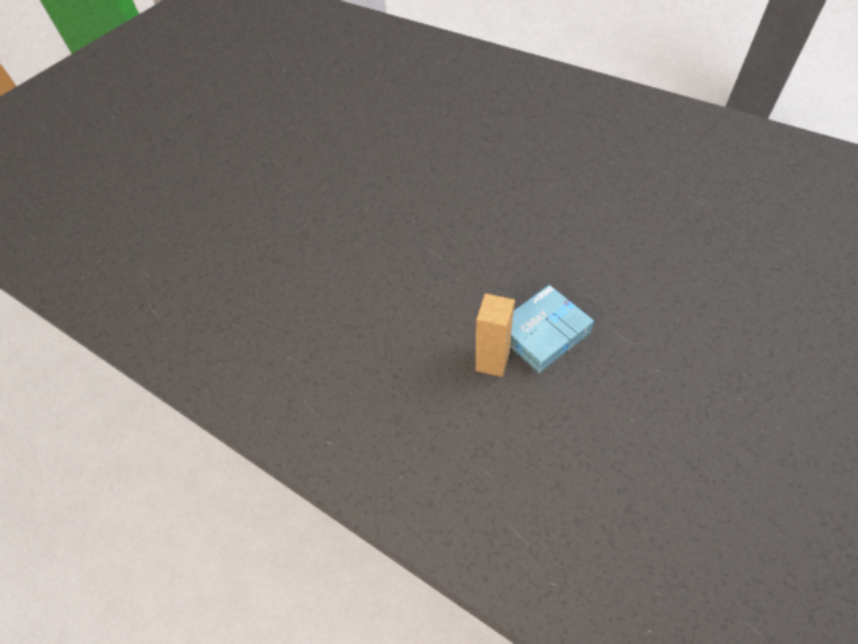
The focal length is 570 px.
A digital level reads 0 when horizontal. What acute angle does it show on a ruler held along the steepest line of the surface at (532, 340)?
approximately 0 deg
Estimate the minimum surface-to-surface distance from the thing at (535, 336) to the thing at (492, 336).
approximately 0.006 m
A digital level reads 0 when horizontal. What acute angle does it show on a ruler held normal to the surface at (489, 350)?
approximately 0 deg
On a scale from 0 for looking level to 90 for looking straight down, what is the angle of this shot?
approximately 55 deg
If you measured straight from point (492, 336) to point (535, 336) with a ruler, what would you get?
approximately 0.076 m
